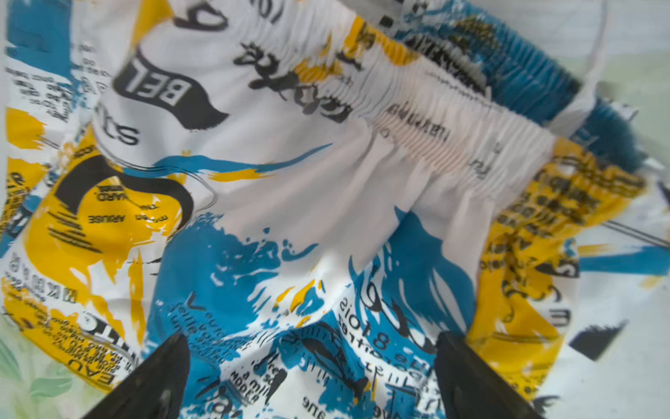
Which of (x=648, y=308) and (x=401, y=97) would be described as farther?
(x=648, y=308)

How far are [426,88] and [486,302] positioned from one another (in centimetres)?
6.8

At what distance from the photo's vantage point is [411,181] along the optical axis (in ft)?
0.327

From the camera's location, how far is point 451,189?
0.101 m

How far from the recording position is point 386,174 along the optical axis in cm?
10.0

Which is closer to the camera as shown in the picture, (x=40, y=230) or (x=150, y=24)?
(x=150, y=24)

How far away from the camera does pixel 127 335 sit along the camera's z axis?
0.141 metres

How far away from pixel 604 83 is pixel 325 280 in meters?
0.132

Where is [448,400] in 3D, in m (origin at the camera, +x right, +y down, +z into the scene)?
(0.035, 0.055, 0.095)

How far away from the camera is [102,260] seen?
0.455 feet

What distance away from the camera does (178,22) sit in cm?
8.2

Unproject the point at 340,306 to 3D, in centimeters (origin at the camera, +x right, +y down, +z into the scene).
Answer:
(0.2, 3.8, 12.2)

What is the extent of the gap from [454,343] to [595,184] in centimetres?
5.9

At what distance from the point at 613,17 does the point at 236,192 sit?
15.8cm

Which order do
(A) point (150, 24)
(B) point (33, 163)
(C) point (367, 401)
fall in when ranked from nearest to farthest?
(A) point (150, 24) < (C) point (367, 401) < (B) point (33, 163)

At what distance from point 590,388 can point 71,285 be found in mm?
256

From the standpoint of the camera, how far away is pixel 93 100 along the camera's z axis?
148 mm

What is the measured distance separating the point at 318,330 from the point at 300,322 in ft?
0.049

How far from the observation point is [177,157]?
0.384 feet

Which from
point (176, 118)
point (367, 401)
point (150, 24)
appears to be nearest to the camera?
point (150, 24)

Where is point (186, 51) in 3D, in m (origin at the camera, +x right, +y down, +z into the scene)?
(-0.049, -0.049, 0.088)

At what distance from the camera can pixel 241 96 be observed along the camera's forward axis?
99mm
